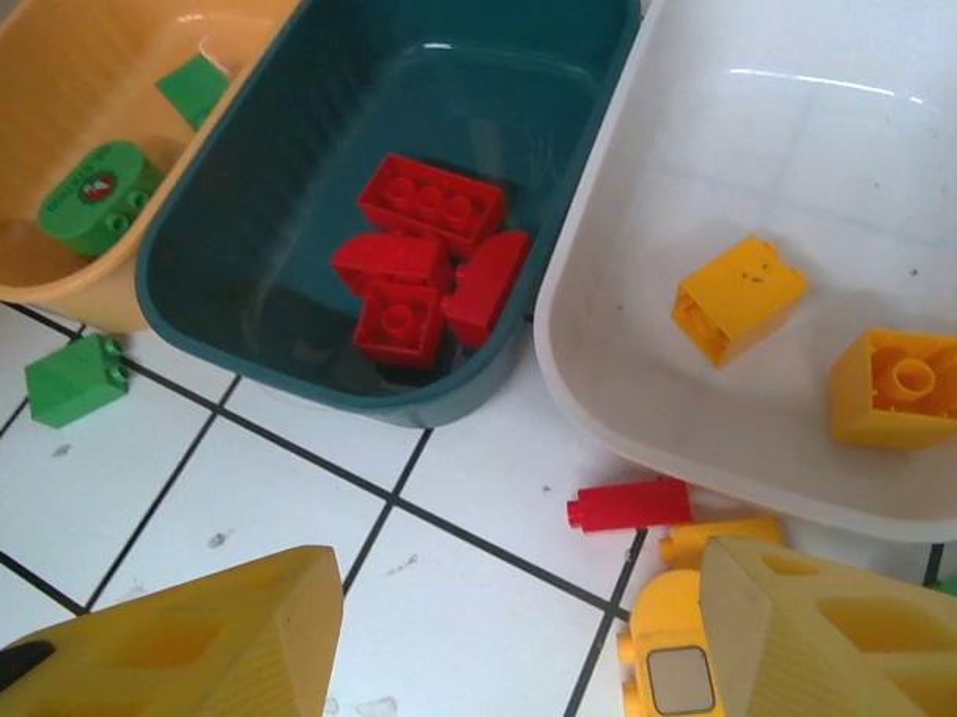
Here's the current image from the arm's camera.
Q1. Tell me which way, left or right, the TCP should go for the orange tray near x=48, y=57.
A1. Going by the photo, left.

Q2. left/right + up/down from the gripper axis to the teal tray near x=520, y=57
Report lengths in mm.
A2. The sideways and vertical offset from the gripper's axis to the teal tray near x=520, y=57 is 6 mm to the right and 63 mm up.

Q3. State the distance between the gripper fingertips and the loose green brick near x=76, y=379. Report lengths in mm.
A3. 289 mm in a straight line.

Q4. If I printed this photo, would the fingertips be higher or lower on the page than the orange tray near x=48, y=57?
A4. In the photo, the fingertips appear lower than the orange tray near x=48, y=57.

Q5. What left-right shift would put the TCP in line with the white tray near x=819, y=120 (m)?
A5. It's 0.154 m to the right.

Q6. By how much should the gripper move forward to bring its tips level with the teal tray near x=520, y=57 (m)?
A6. Close to 0.315 m.

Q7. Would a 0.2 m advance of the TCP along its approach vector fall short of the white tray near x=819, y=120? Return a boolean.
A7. true

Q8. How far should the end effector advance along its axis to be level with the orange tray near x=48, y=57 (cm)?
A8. Roughly 31.9 cm ahead of the tips.

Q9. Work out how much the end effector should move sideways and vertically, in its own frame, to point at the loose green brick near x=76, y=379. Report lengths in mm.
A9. Go 207 mm to the left and 73 mm down.

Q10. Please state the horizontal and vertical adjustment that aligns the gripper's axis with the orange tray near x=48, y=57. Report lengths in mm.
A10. In the gripper's own frame, pointing the fingers straight at the orange tray near x=48, y=57 calls for a shift of 263 mm to the left and 63 mm up.

